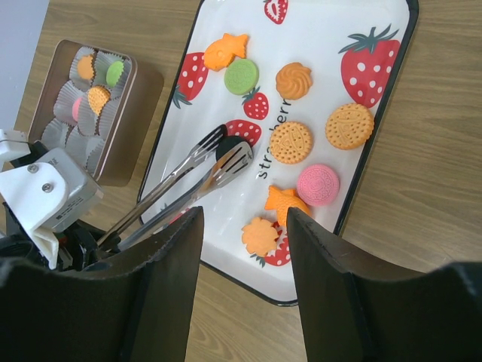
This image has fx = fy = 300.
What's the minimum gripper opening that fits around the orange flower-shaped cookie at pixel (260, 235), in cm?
About 3.9 cm, judging by the image.

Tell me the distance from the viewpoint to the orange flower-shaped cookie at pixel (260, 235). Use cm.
32.4 cm.

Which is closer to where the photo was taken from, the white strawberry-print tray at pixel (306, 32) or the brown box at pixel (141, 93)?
The white strawberry-print tray is the nearer one.

